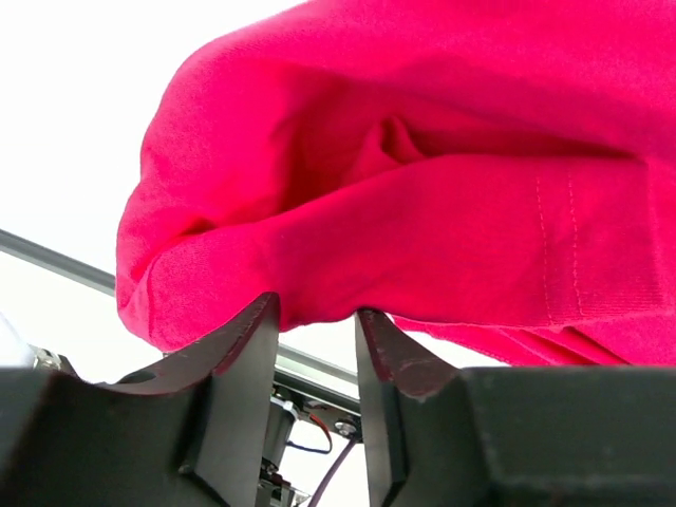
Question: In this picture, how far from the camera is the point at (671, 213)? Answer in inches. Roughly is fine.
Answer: About 4 inches.

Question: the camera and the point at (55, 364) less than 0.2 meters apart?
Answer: nope

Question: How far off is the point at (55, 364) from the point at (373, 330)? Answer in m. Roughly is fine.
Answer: I'd say 0.59 meters.

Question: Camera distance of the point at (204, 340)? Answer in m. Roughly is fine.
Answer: It's 0.10 meters away.

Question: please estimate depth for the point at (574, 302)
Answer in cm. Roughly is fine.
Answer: Close to 12 centimeters.

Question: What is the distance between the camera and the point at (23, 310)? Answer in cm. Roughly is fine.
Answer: Depth: 42 centimeters.

